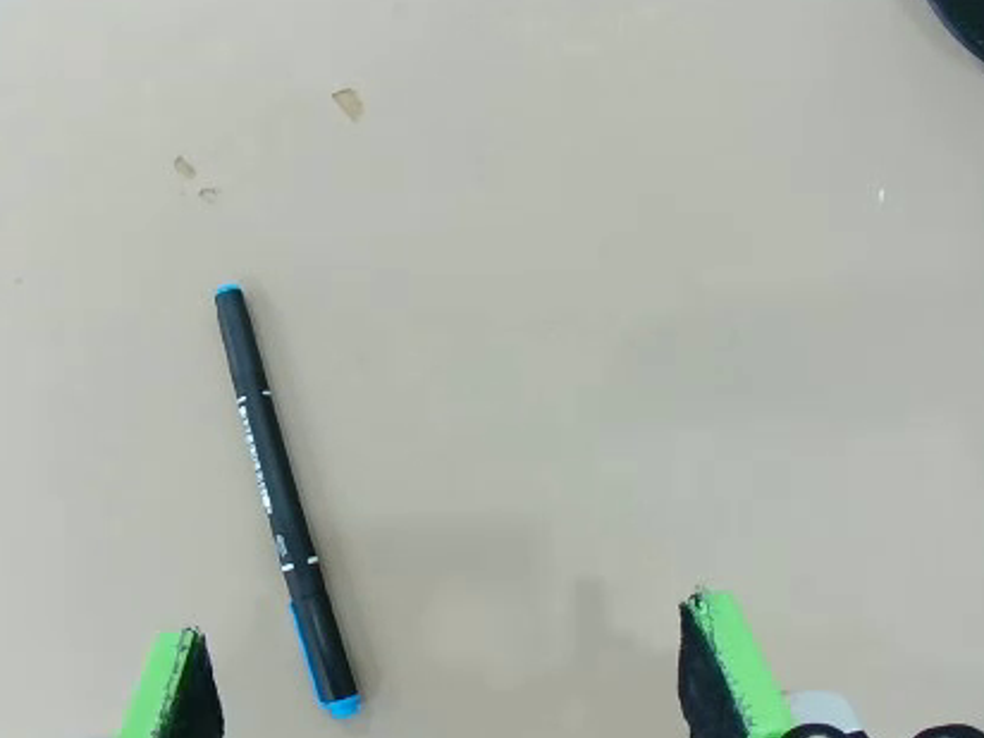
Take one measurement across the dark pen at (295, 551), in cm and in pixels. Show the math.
Physical size ≈ 13.1 cm
Endpoints: (220, 287), (343, 717)
Size in the image = √((343 − 220)² + (717 − 287)²) = 447 px
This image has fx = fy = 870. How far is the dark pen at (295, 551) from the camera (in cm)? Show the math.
Distance = focal length × physical size / size in the image = 870 × 13.1 / 447 = 25.5 cm
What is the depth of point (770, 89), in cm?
24.2
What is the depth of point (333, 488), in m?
0.251
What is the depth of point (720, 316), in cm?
23.8
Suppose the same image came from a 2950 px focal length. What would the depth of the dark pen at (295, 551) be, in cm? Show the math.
Distance = focal length × physical size / size in the image = 2950 × 13.1 / 447 = 86.5 cm
